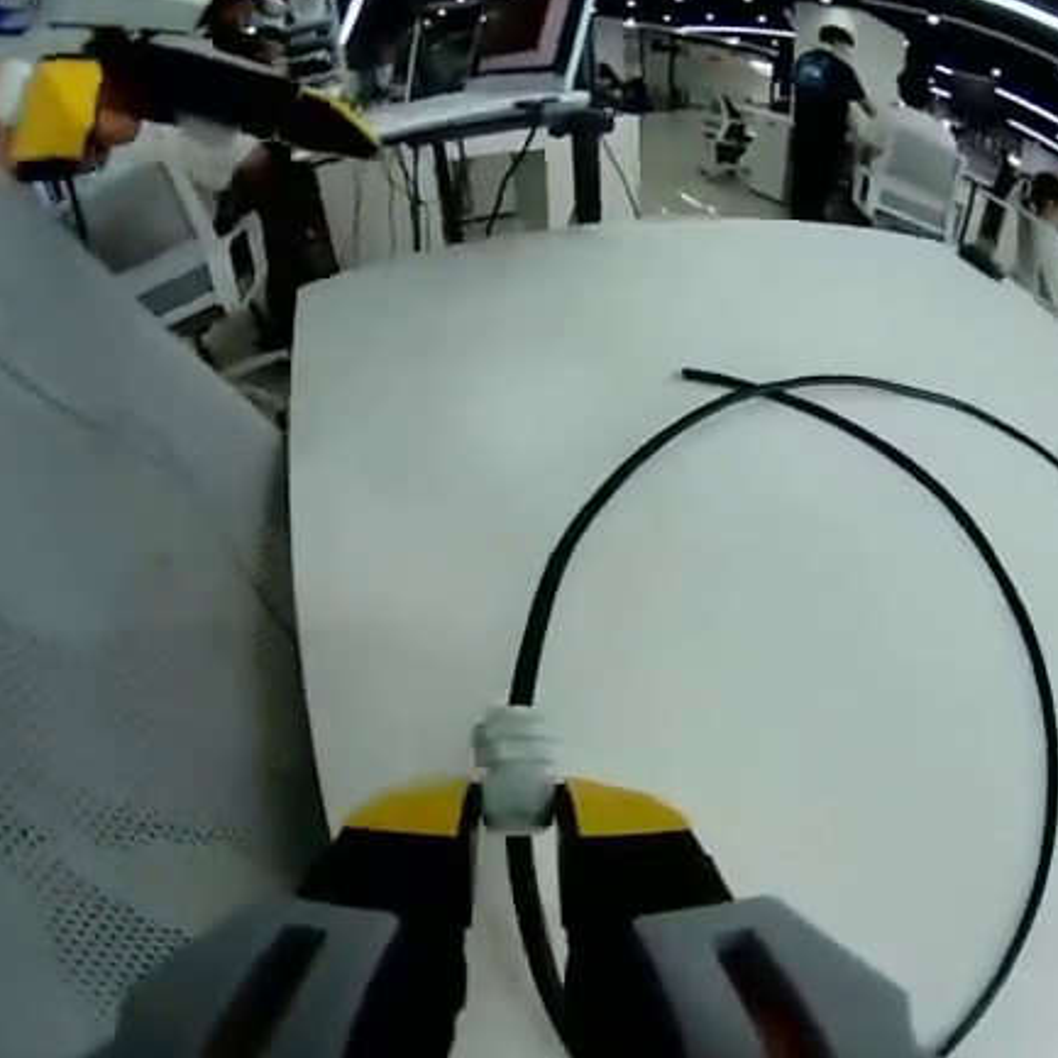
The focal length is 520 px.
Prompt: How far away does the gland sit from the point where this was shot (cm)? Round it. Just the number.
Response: 12

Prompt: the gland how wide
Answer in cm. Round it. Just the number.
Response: 2

